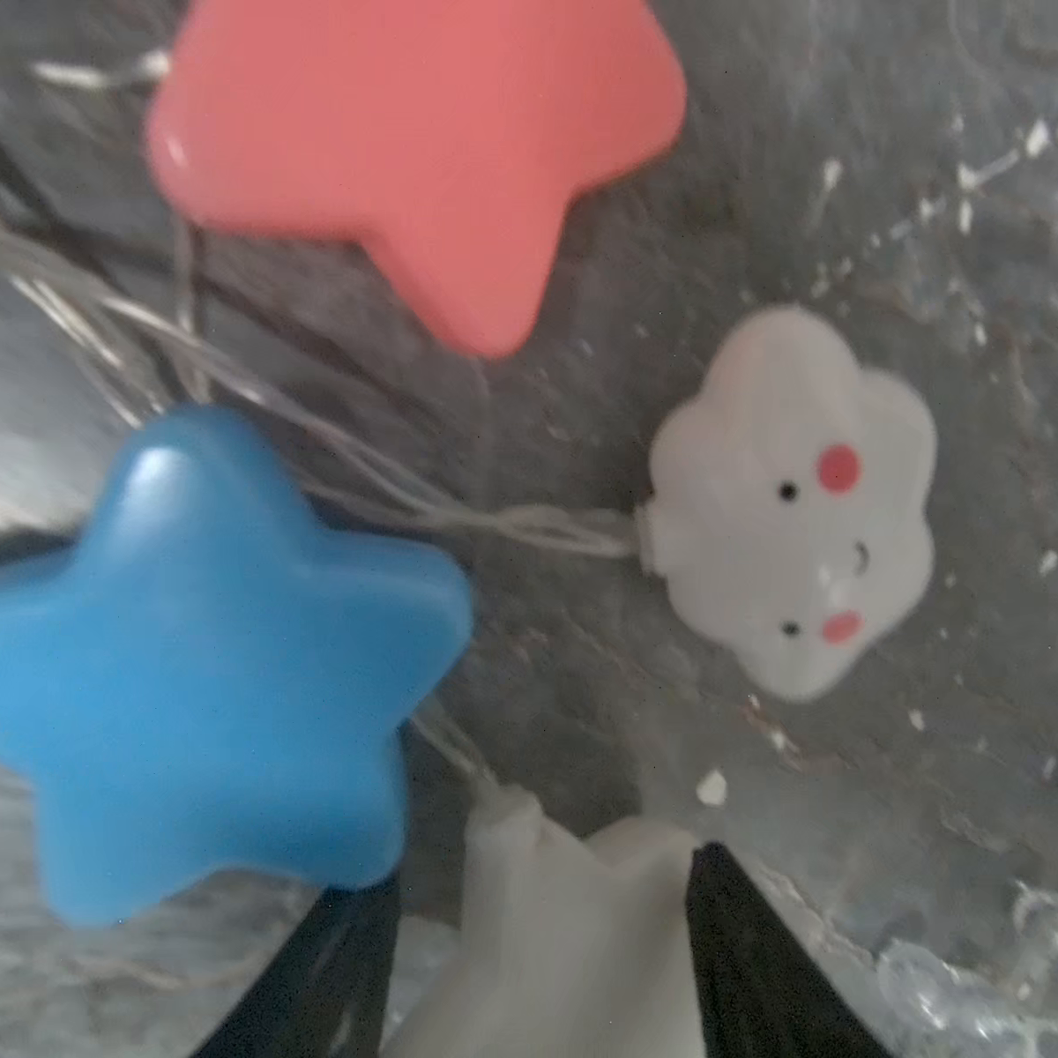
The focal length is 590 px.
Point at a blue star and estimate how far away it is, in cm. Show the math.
Pixel: (191, 670)
Edges: (92, 515), (363, 886)
Apparent size = √((363 - 92)² + (886 - 515)²) = 459 px
Actual size ≈ 5.4 cm
Distance = focal length · actual size / apparent size = 590 · 5.4 / 459 = 6.9 cm
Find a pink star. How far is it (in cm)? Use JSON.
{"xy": [415, 130], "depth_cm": 5.8}
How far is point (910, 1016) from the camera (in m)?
0.164
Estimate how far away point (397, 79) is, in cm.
5.6
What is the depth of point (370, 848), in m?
0.078
